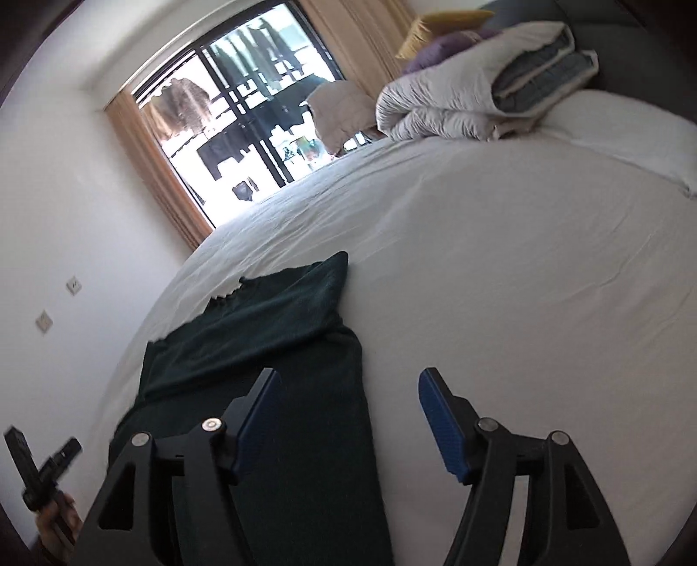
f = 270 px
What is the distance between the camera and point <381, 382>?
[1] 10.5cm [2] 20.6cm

[2] 20.6cm

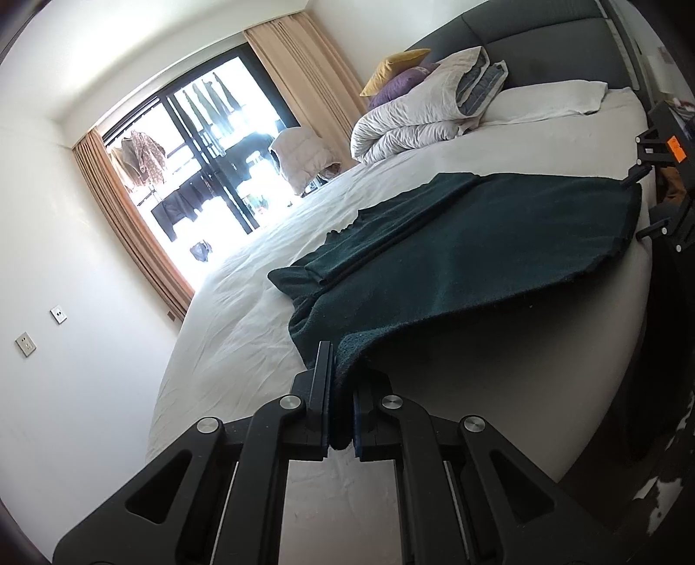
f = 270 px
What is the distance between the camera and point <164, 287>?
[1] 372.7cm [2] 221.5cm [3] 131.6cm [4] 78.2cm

[2] 221.5cm

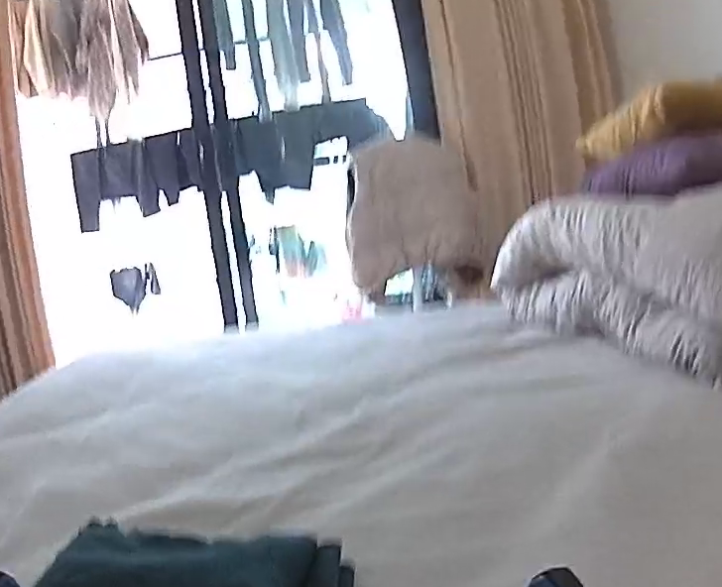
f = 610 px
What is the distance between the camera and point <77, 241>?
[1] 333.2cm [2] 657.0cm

[1] 333.2cm

